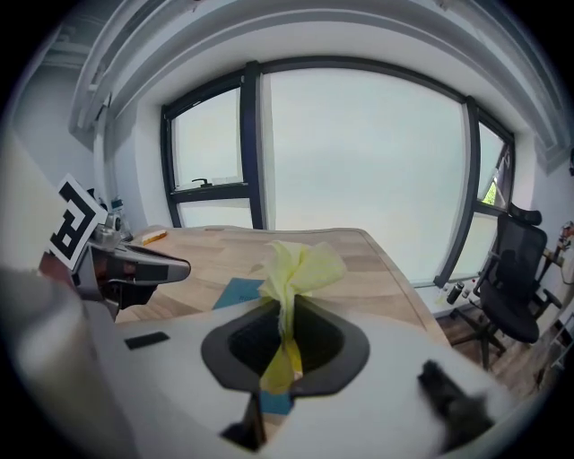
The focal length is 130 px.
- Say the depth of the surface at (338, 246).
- The depth is 418 millimetres.
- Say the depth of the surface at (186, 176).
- The depth is 1000 millimetres.
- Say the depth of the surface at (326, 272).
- The depth is 104 millimetres.
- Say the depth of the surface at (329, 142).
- The depth is 735 millimetres.
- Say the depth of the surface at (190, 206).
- The depth is 1063 millimetres.
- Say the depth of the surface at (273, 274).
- The depth is 102 millimetres.
